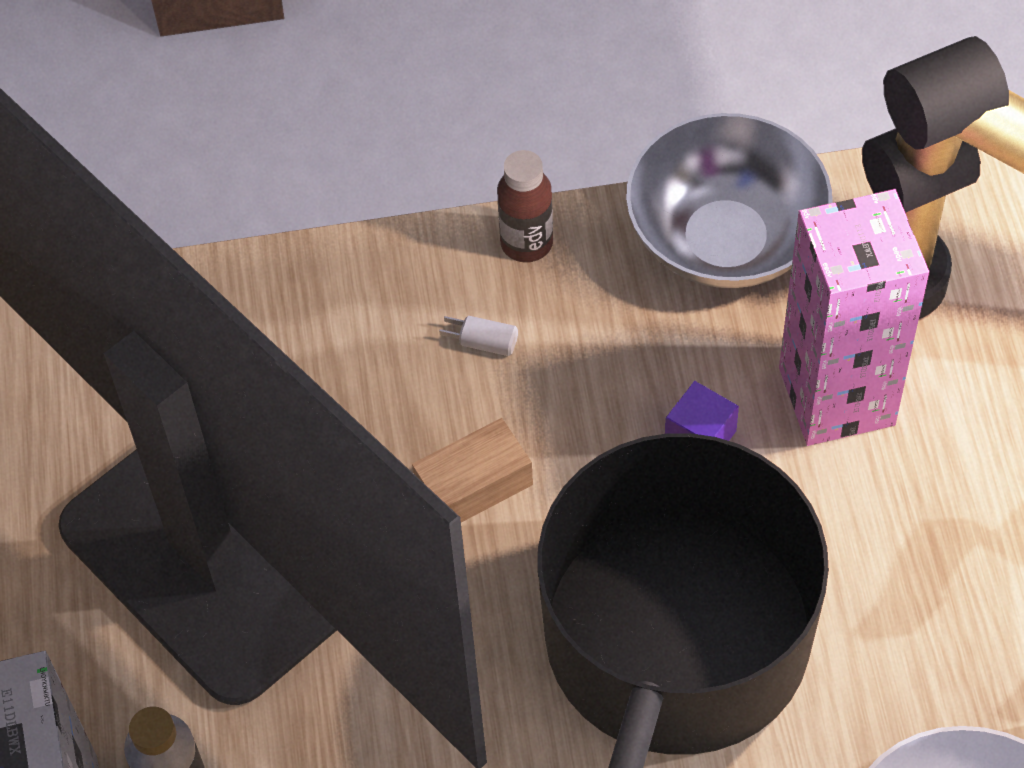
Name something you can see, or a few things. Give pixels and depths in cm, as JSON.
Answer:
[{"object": "block", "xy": [477, 470], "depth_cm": 173.6}, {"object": "pot", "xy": [680, 593], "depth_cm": 171.3}]

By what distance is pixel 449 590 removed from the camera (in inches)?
52.88

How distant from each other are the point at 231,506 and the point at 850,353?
45.3 centimetres

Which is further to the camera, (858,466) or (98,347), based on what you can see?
(858,466)

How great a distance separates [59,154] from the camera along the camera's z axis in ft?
4.60

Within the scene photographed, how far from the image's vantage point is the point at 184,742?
1.58m

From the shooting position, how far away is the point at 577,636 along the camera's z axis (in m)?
1.70

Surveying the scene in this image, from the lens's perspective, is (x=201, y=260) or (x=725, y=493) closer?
(x=725, y=493)

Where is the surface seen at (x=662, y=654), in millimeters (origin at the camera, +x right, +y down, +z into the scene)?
(109, 196, 1689)

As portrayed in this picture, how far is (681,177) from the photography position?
189.0cm

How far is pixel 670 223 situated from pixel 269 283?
0.33m

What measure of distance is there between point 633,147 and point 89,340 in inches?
57.91

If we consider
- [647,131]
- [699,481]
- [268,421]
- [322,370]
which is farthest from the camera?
[647,131]

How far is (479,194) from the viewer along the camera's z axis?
9.784 ft

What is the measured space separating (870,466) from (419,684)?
1.395ft

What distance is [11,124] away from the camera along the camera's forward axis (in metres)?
1.43

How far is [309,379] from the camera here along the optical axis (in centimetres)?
131.4

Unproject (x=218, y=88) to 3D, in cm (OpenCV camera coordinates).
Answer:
(-38.8, -39.0, 308.5)
